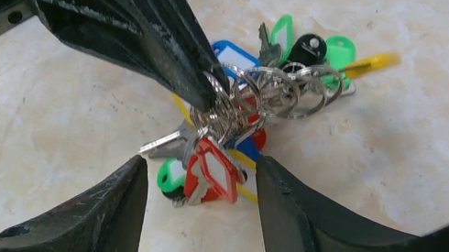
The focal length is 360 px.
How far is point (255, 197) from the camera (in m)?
0.216
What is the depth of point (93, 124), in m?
0.262
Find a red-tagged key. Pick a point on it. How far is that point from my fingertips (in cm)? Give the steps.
Where the fingertips would meet: at (204, 164), depth ≈ 14.9 cm
Red-tagged key: at (223, 174), depth ≈ 13.3 cm
Forward = object depth - fingertip depth = 13.3 - 14.9 = -1.6 cm
Right of the fingertips ≈ 0.7 cm
Down from the fingertips ≈ 0.2 cm
Straight-line distance = sqrt(forward^2 + right^2 + down^2) = sqrt((-1.6)^2 + 0.7^2 + 0.2^2) = 1.8 cm
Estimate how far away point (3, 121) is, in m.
0.276
